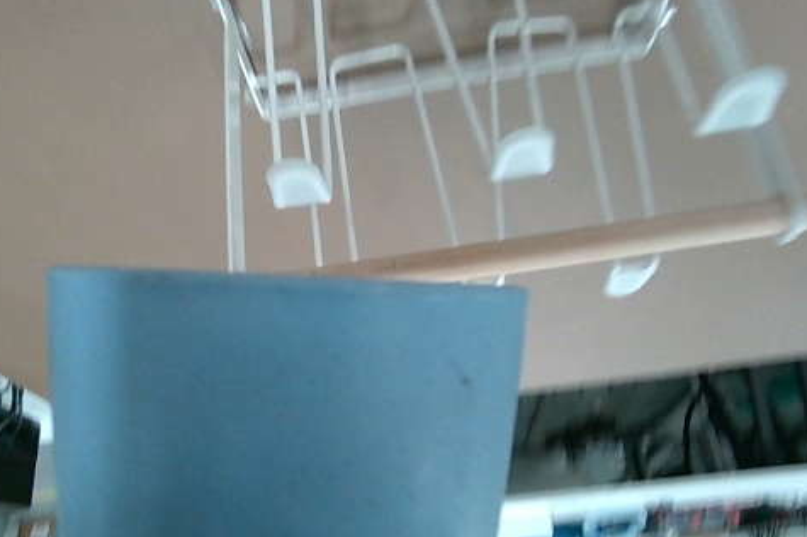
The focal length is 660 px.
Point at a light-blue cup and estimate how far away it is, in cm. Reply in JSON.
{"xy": [284, 446], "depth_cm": 8.5}
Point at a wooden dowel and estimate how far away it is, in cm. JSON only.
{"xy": [760, 220], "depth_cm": 24.0}
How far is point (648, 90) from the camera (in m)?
0.41
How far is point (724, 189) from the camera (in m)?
0.52
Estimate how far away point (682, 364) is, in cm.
86.9
